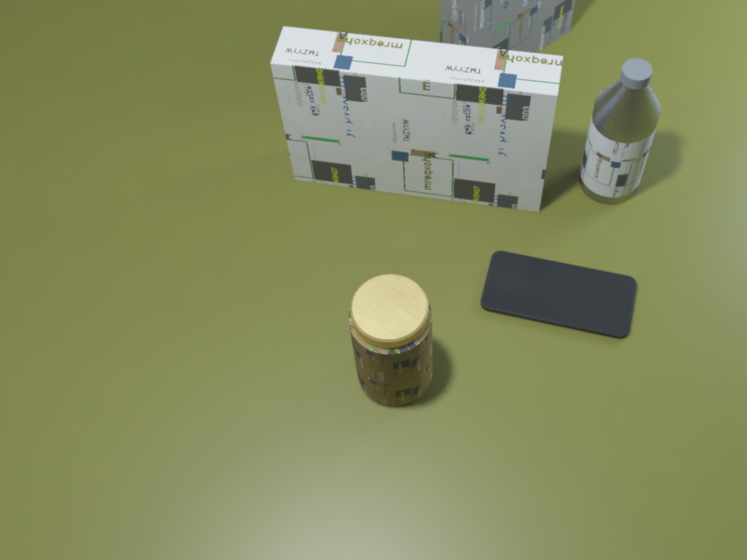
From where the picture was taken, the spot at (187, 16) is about 128.7 cm away.
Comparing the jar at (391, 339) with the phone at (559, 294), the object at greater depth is the phone.
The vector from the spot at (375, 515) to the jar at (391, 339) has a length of 18.6 cm.
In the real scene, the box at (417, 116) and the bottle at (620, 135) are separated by 21.3 cm, point to point.
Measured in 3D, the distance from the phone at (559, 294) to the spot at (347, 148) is 28.6 cm.
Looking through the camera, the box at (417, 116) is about 98.5 cm away.
